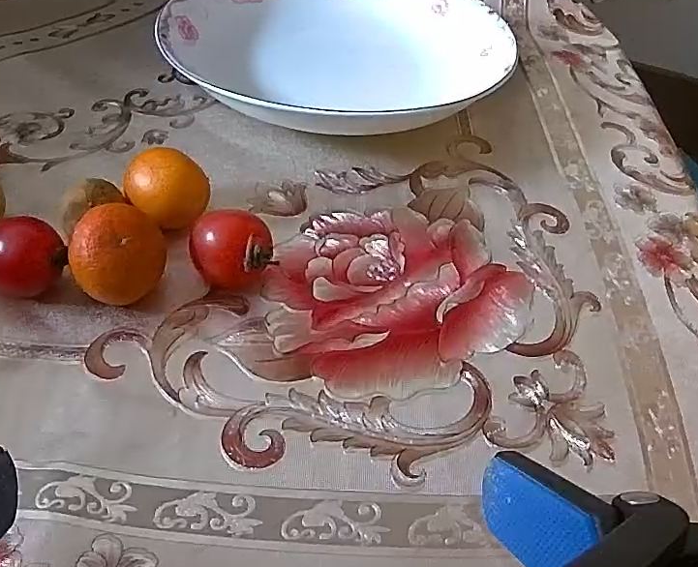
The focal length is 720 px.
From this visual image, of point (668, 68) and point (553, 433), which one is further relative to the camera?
point (668, 68)

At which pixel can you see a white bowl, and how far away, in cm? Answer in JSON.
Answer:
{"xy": [338, 55], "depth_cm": 38.2}

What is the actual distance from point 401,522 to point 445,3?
30.4 centimetres

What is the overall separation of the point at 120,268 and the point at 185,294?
3.0cm

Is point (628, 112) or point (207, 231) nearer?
point (207, 231)

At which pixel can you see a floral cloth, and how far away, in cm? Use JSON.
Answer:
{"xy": [159, 374], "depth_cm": 22.9}

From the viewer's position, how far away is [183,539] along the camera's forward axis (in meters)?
0.189

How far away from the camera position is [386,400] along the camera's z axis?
0.758 feet

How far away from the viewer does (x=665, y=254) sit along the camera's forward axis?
29.5 centimetres

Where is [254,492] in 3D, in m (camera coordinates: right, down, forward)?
(-0.027, 0.061, 0.202)

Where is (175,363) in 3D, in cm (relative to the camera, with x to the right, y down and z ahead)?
(-5.7, 2.7, 23.2)

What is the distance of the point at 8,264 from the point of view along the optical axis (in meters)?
0.232

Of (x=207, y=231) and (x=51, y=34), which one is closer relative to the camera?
(x=207, y=231)

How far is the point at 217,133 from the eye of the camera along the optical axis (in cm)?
33.0

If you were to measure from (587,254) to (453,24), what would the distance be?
0.170 metres

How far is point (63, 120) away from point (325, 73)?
0.139m

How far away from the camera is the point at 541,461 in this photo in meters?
0.218

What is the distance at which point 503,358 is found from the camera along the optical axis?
247 mm

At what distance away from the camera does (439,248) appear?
28.5 cm

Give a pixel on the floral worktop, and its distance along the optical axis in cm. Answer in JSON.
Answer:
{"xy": [594, 200], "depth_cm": 31.7}
